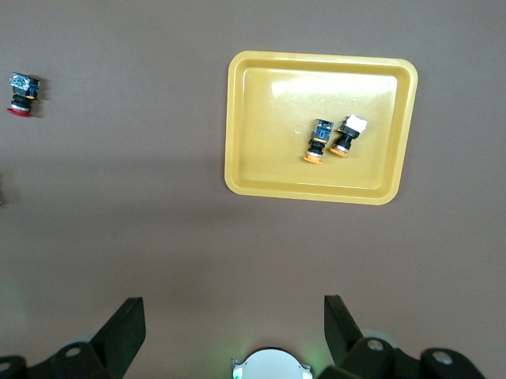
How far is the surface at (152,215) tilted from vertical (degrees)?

90 degrees

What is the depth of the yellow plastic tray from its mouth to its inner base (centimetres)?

2.3 cm

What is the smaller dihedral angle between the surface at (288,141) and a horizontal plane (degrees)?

0 degrees

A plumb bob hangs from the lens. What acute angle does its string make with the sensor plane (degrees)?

75 degrees

